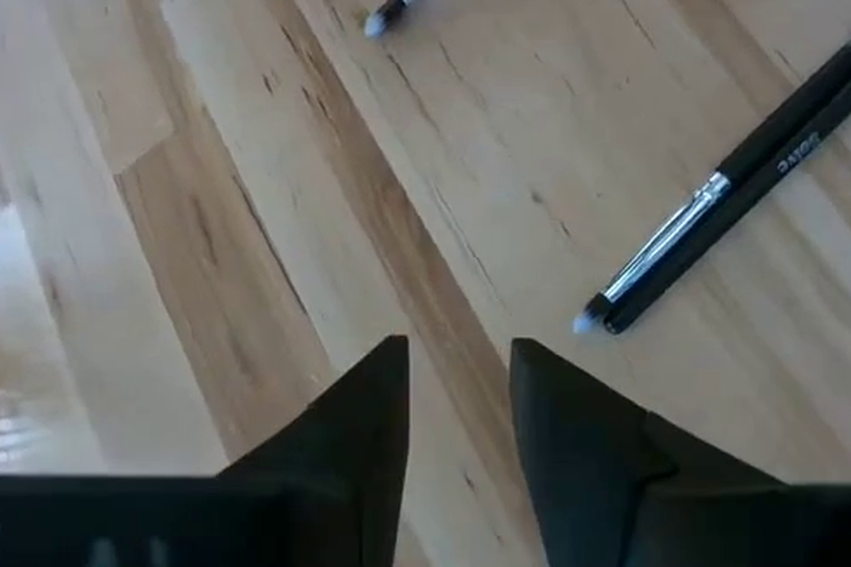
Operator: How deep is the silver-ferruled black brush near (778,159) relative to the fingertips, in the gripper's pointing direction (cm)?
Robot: 3.9
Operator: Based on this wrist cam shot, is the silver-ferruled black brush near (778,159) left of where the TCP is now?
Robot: No
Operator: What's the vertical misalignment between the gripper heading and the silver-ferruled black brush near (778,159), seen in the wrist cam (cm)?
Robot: up 3.4
